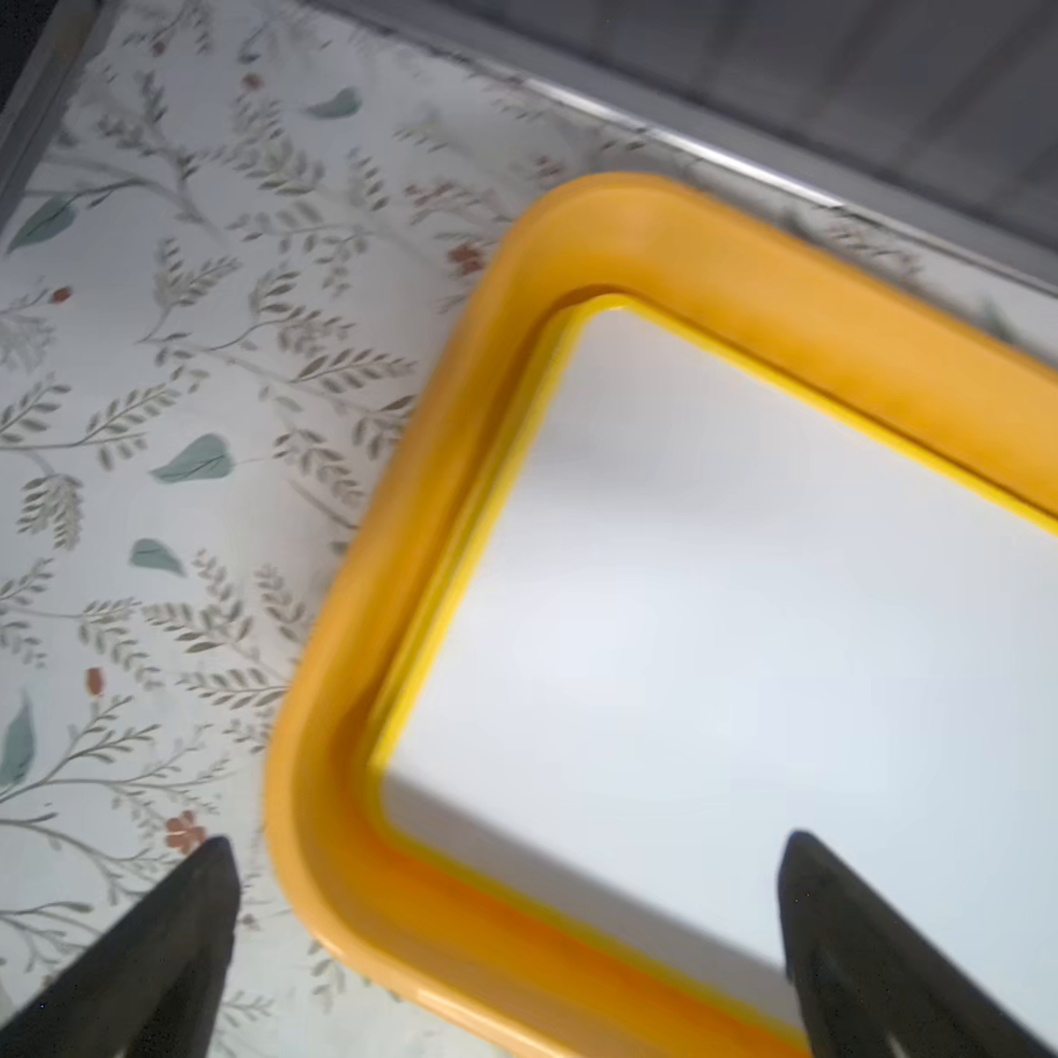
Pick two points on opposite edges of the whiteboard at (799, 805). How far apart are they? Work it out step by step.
Real span ~ 20.2 cm
Edges: (710, 988), (960, 480)
Apparent span = sqrt((960 - 710)**2 + (988 - 480)**2) = 566 px
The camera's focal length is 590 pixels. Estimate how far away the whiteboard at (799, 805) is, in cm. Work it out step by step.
Depth = focal length * real span / apparent span = 590 * 20.2 / 566 = 21.1 cm
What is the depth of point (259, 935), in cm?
22.1
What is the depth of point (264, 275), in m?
0.259
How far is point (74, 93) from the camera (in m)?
0.263
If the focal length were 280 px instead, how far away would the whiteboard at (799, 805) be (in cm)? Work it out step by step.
Depth = focal length * real span / apparent span = 280 * 20.2 / 566 = 10.0 cm
